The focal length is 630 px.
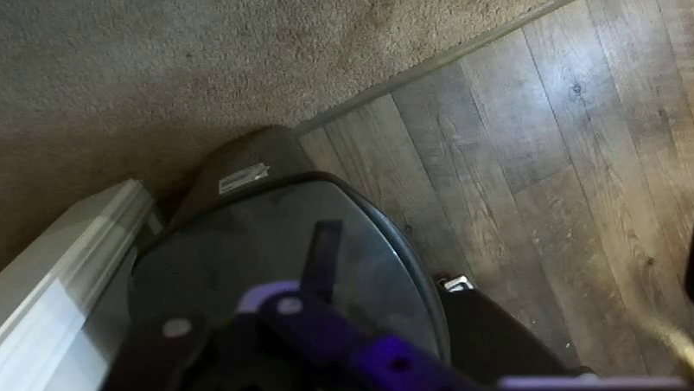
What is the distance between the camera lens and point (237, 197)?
2.289ft

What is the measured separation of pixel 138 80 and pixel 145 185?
20.1 centimetres

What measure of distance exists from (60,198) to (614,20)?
1.221 meters

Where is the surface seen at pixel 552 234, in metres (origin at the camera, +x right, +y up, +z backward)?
(0.499, -0.095, -1.500)

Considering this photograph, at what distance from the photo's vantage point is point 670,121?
1.482 meters

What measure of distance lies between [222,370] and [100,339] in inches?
29.02

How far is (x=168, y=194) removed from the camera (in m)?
1.288

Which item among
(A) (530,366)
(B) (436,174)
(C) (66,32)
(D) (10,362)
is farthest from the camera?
(B) (436,174)

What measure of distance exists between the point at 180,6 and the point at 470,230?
78.0 centimetres

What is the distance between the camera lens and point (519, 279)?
1.517 metres

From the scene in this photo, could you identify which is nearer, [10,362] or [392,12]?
[10,362]

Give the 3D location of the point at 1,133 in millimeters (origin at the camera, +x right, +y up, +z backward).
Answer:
(-625, 113, -1214)

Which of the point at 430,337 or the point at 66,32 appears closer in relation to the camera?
the point at 430,337

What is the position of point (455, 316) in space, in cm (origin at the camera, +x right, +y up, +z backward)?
(21.4, -23.8, -123.8)

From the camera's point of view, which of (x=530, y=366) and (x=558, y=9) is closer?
(x=530, y=366)

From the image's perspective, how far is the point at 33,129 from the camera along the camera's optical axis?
1.220m

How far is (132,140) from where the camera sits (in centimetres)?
125.3

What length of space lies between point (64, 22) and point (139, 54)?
134mm

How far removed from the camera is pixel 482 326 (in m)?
1.143

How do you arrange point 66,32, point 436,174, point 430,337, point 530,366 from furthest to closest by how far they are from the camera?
point 436,174, point 66,32, point 530,366, point 430,337

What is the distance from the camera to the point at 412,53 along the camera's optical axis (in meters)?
1.313

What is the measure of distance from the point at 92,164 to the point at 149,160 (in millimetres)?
103

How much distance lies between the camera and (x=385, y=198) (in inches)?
55.32
